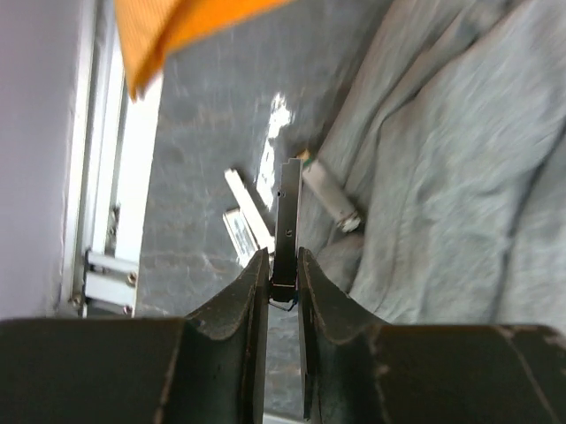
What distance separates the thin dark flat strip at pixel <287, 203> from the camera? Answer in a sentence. Along the camera's viewing axis, the thin dark flat strip at pixel <287, 203> is 139 millimetres out.
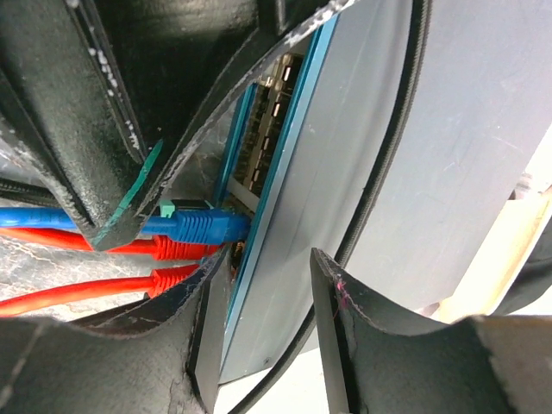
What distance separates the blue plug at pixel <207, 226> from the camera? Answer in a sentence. Along the camera's viewing axis, the blue plug at pixel <207, 226> is 134 millimetres out.
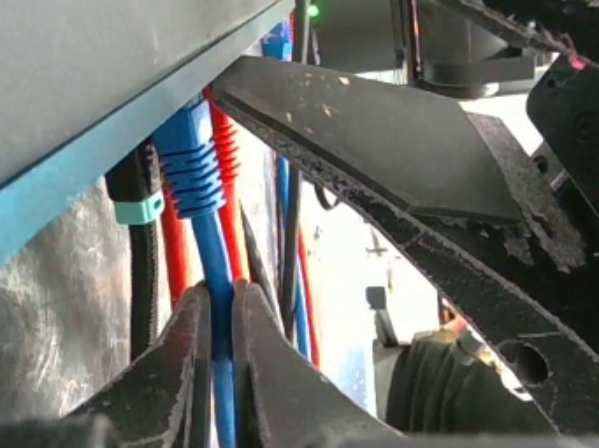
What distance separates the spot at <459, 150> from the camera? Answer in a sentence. Along the camera's viewing axis, the spot at <459, 150> is 145 millimetres out.
